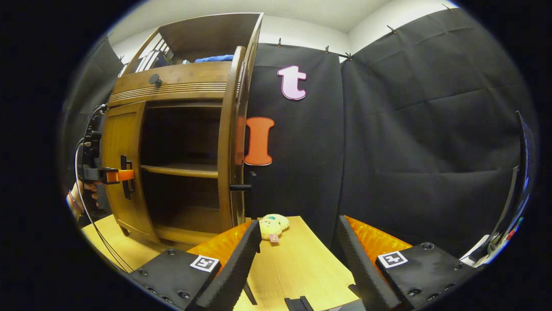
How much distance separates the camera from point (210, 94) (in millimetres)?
407

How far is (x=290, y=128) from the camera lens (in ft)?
3.298

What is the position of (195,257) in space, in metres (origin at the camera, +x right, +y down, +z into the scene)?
(-0.050, 0.068, 0.070)

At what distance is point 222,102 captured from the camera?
1.390 ft

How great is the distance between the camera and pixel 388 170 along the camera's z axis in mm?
683

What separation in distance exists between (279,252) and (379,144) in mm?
791

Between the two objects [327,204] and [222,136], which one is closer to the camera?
[222,136]

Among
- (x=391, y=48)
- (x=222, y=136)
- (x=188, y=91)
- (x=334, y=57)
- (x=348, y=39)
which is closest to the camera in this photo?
(x=222, y=136)

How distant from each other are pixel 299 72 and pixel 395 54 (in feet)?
2.221

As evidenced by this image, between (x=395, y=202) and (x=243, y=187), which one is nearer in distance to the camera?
(x=243, y=187)

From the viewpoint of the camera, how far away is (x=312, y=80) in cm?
101.9

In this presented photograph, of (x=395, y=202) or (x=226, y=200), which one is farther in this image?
(x=395, y=202)

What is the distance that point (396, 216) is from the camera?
58.4 cm

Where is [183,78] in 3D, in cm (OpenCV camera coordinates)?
(-30.1, -26.5, 39.6)

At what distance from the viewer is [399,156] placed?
0.624m

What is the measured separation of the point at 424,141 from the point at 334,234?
917mm

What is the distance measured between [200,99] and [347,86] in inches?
40.55

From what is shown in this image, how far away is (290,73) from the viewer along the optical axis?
98.8 cm

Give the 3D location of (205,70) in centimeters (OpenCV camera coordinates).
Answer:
(-23.1, -29.5, 41.0)

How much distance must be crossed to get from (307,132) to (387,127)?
49.6cm

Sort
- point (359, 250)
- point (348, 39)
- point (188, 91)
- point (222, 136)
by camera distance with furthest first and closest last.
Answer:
point (348, 39)
point (188, 91)
point (222, 136)
point (359, 250)

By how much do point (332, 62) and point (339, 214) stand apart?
1.313m

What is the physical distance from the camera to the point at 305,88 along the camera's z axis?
1013 millimetres
